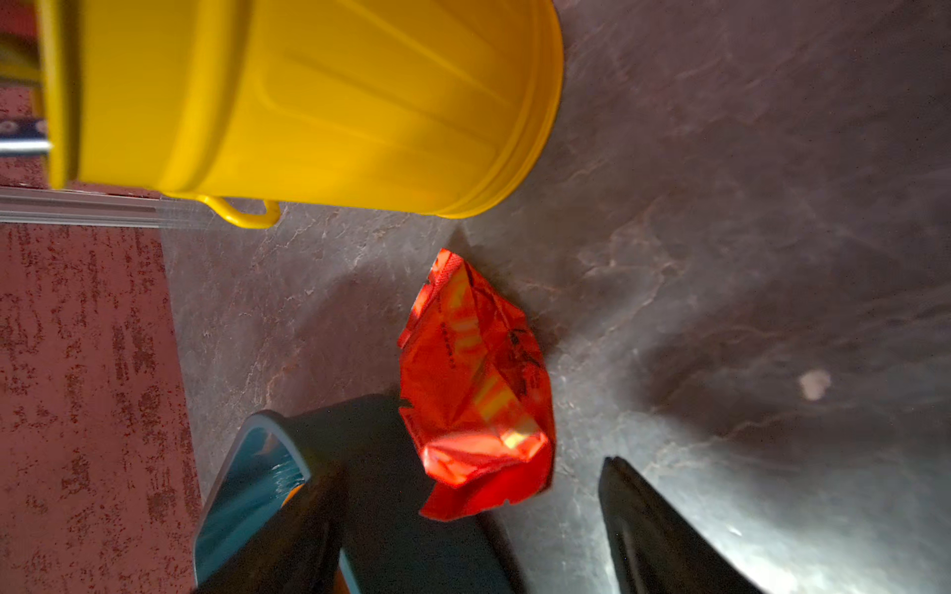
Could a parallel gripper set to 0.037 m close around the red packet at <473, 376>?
nope
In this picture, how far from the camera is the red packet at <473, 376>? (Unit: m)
0.108 m.
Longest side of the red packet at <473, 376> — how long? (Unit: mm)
Around 91 mm, longest side.
